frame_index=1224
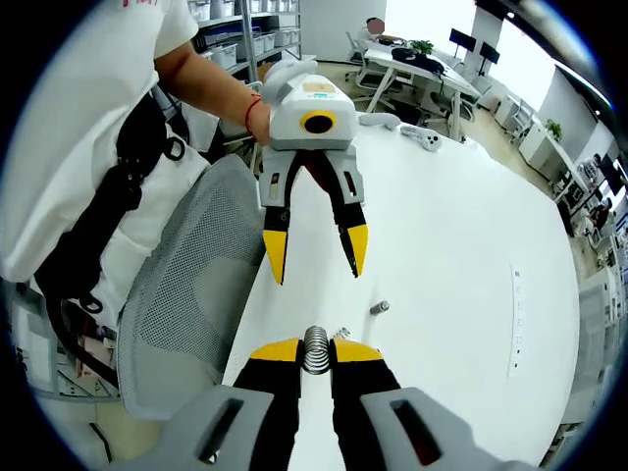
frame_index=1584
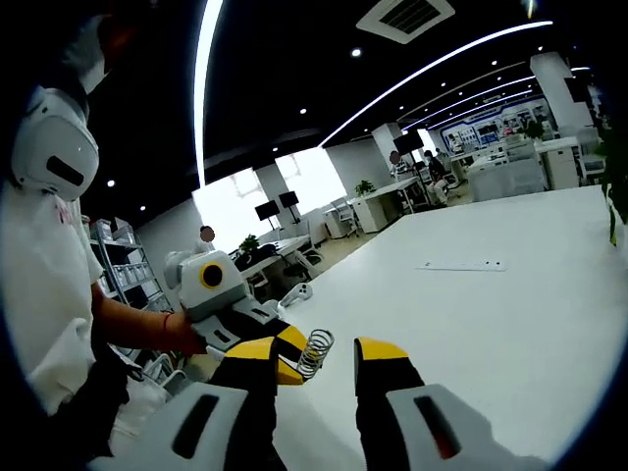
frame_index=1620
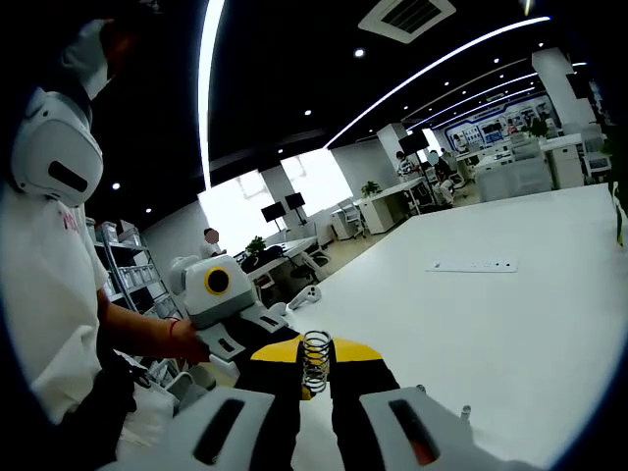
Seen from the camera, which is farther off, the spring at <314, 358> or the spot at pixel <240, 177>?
the spot at pixel <240, 177>
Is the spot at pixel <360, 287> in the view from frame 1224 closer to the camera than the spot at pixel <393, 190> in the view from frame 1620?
yes
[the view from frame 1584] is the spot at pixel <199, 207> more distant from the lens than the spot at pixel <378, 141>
no
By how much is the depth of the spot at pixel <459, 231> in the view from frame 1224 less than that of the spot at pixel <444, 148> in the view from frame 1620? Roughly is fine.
510 centimeters
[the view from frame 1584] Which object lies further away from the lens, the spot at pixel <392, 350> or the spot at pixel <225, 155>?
the spot at pixel <225, 155>
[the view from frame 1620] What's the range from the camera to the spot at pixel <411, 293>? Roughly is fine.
around 50 centimeters
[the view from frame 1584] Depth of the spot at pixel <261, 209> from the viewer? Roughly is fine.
around 431 centimeters
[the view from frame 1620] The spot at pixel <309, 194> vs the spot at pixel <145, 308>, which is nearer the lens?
the spot at pixel <145, 308>
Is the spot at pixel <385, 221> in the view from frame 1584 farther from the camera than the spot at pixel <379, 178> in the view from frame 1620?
no
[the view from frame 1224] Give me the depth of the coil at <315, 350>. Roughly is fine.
around 10 centimeters
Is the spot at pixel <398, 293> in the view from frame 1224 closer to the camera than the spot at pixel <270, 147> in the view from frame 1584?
yes
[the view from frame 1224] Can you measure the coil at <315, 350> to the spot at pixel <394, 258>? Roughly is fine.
around 30 centimeters
